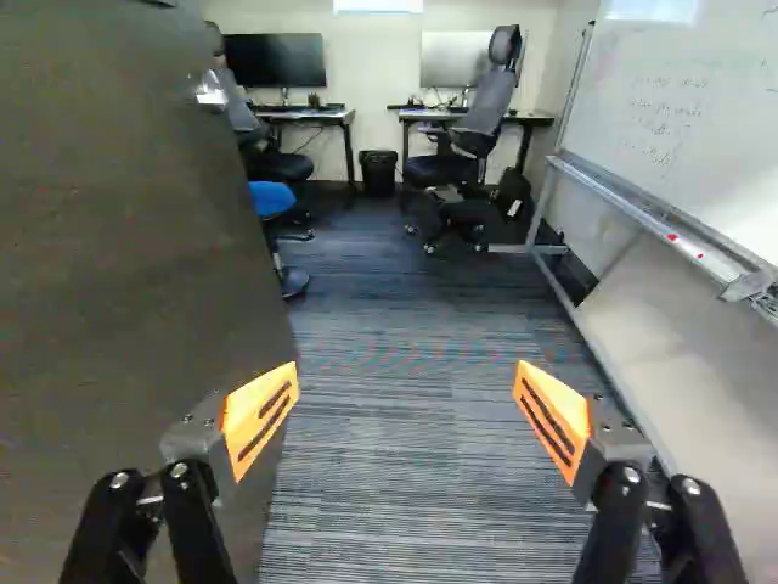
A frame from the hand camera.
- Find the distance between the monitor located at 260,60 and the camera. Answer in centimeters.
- 231.6 cm
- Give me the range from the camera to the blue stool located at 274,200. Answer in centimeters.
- 132.1 cm
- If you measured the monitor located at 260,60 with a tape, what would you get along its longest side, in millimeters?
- 775 mm
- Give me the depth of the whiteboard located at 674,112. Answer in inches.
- 34.3 in
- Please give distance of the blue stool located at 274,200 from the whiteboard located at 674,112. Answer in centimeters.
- 150.4 cm
